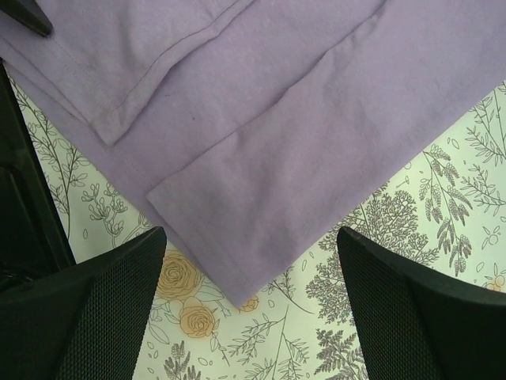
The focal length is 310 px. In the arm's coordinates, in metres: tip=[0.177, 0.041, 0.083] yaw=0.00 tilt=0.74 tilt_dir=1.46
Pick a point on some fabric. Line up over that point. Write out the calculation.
Fabric: at (220, 166)
Where the gripper would land: (241, 205)
Offset right in the picture ≈ -0.014 m
Offset up in the picture ≈ 0.028 m
Picture right, in the arm's axes = (cos(yaw), sin(yaw)) = (cos(0.00), sin(0.00)) = (1.000, 0.000)
Picture up, in the arm's axes = (-sin(yaw), cos(yaw)) = (0.000, 1.000)
Move = offset right × picture right + offset up × picture up = -0.014 × (1.000, 0.000) + 0.028 × (0.000, 1.000) = (-0.014, 0.028) m
New position = tip + move = (0.177, 0.041) + (-0.014, 0.028) = (0.163, 0.069) m
Length of the move = √((-0.014)² + 0.028²) = 0.031 m
Already lined up (within 0.02 m)? 0.031 ≥ 0.02, so no
